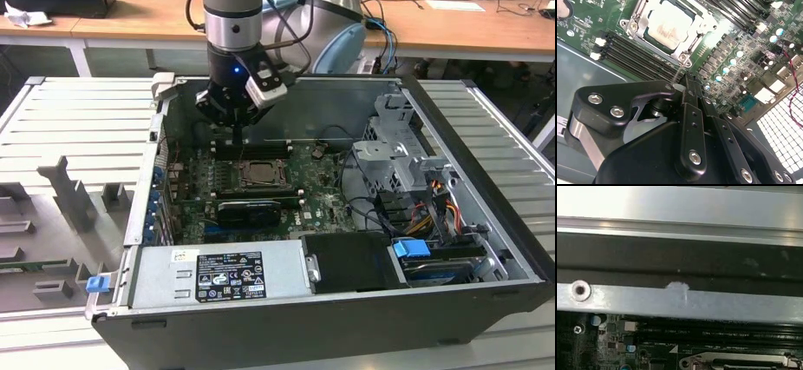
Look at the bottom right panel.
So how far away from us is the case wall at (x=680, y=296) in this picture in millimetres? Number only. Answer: 68
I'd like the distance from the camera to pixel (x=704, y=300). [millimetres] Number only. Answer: 68
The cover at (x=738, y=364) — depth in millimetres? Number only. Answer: 215
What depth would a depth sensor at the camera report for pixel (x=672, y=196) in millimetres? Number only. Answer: 243
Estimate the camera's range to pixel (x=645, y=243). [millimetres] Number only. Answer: 67
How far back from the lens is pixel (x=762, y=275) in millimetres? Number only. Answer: 68
